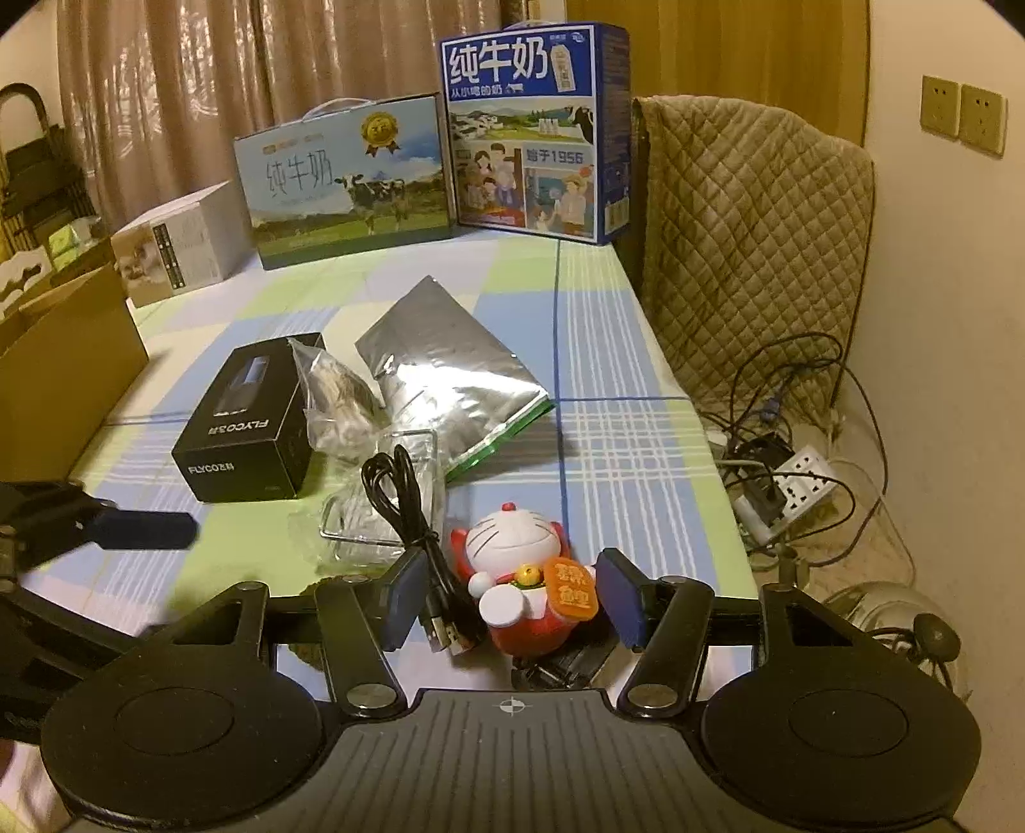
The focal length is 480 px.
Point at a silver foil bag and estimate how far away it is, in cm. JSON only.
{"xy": [446, 377], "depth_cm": 27.9}
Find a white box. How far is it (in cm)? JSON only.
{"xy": [186, 244], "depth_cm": 52.6}
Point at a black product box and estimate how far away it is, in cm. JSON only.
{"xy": [243, 446], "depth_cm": 24.3}
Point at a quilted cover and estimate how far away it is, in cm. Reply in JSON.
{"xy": [760, 204], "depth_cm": 56.3}
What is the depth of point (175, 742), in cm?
3.9
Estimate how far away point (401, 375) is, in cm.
28.9
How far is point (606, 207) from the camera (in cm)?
50.8
